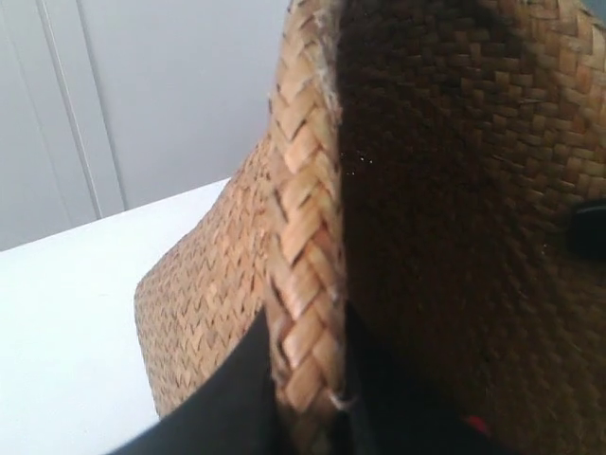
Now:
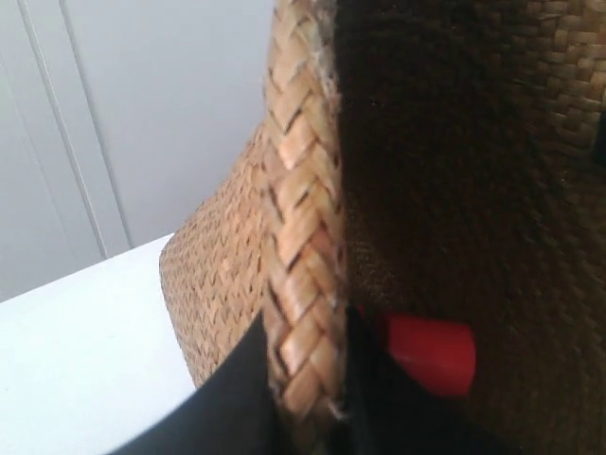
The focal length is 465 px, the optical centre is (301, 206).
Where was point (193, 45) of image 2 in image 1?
[202, 12]
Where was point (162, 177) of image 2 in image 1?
[163, 147]
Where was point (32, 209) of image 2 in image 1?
[30, 169]
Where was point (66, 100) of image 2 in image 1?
[69, 60]
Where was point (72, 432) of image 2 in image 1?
[60, 394]
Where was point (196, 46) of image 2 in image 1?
[205, 13]
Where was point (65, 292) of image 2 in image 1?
[59, 256]
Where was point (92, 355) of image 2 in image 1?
[84, 320]
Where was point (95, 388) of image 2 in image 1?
[85, 352]
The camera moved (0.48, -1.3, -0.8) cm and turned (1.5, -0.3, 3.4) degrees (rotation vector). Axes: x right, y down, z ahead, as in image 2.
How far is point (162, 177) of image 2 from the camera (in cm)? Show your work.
Match in image 1: (163, 147)
Lens distortion: small
With the camera's turn undone = (163, 147) rotated by (-1.5, 0.3, -3.4) degrees = (163, 168)
Parallax in y = 168 - 177 = -9 px, too small to triangulate
Depth by eye ~ 66.5 cm
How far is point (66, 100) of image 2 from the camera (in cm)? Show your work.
Match in image 1: (69, 60)
Lens distortion: small
With the camera's turn undone = (69, 60) rotated by (-1.5, 0.3, -3.4) degrees = (66, 87)
Parallax in y = 87 - 100 = -13 px
Pixels from centre = 87 - 206 = -119 px
Depth = (focal length * move down - pixels from centre * move ahead) / parallax = (465 * (-1.3) - (-119) * (-0.8)) / (-13) = (-604.5 - 95.2) / (-13) = -699.7 / (-13) = 53.8 cm
